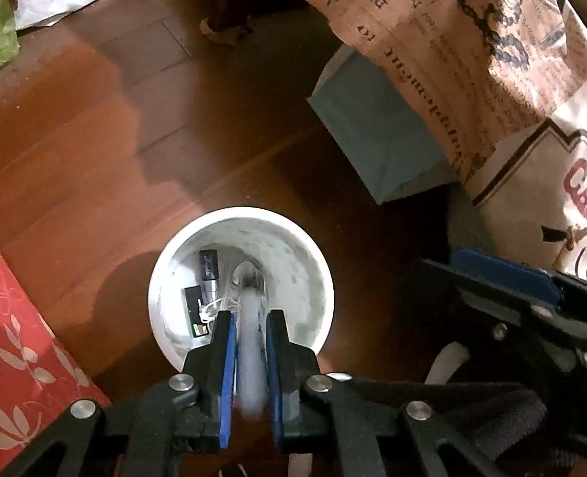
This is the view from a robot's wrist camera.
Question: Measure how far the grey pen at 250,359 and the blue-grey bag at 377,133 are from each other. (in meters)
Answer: Approximately 0.481 m.

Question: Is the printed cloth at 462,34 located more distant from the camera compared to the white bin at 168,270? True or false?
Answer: False

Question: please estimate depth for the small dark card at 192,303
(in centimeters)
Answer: Roughly 43.4 cm.

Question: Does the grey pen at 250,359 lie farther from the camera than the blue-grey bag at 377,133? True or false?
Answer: False

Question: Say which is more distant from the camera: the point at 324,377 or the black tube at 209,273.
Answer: It's the black tube at 209,273.

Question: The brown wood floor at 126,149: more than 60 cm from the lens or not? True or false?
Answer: False

